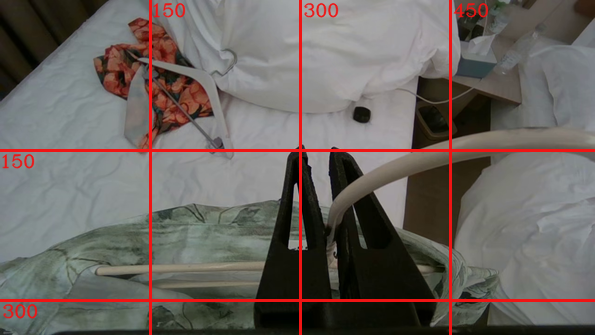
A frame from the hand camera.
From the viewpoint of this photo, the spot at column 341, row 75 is 85.3 cm away.
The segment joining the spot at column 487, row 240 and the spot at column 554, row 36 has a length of 111.8 cm.
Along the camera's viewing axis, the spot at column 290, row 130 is 92.4 cm out.
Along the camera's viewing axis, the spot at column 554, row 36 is 140.5 cm out.
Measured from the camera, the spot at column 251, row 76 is 86.4 cm away.
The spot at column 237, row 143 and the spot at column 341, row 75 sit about 35.7 cm from each other.
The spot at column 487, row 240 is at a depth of 98.8 cm.
